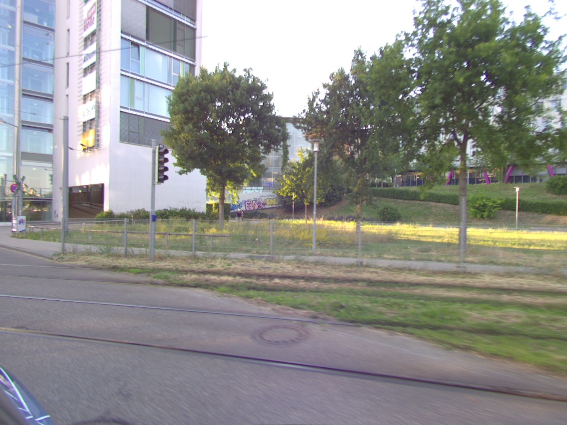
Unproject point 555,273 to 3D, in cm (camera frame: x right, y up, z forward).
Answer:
(640, -140, 811)

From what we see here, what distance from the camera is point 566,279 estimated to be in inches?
300

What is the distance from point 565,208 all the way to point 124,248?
1801 inches

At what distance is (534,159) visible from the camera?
13.3 m

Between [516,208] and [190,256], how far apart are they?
44.9 metres

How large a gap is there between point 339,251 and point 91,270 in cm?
825

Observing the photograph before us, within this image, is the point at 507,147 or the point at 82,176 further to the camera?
the point at 82,176

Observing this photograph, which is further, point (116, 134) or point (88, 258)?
point (116, 134)

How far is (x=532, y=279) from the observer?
758 cm

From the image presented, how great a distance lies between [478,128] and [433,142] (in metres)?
2.54

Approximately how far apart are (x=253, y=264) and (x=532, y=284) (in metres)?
6.56

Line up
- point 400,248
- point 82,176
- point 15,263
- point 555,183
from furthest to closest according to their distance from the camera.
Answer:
1. point 555,183
2. point 82,176
3. point 400,248
4. point 15,263

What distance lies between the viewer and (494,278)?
7.98 m

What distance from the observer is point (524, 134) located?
12228 millimetres

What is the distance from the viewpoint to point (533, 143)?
12.8m

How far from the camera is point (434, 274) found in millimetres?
8478

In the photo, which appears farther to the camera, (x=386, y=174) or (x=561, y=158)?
(x=386, y=174)

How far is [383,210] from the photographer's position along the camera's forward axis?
4936 cm

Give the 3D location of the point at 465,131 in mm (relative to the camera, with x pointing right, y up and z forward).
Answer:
(7311, 3166, 13946)

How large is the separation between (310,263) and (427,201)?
154ft

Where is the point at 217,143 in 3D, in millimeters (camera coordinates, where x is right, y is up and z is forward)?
(-4199, 4283, 22802)

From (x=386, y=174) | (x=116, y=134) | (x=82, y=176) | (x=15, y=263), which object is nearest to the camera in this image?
(x=15, y=263)

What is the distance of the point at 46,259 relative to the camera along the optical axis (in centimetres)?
1160
